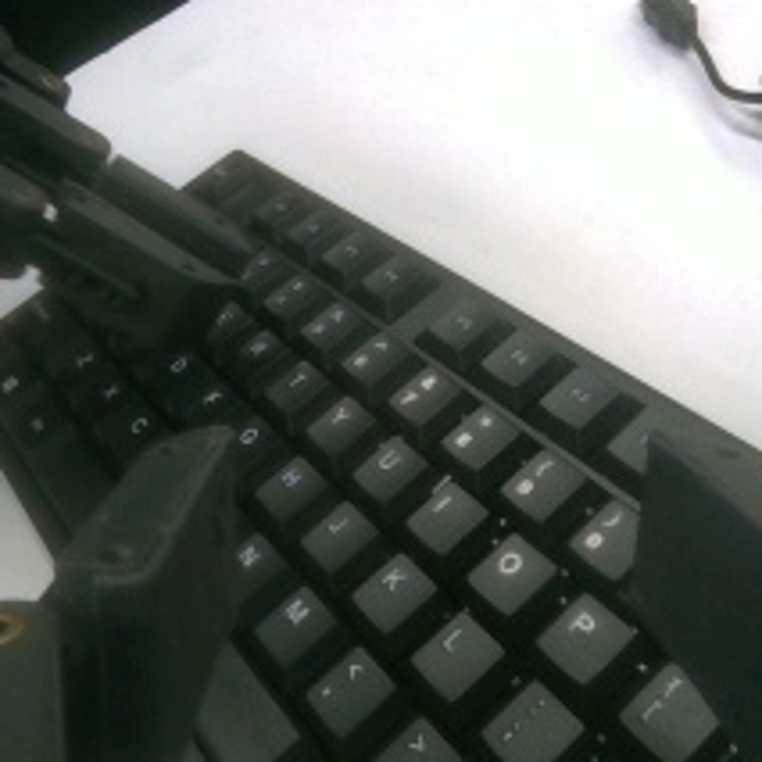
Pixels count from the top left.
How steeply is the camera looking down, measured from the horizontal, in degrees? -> 47°
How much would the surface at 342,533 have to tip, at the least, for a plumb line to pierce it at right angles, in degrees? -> 3°
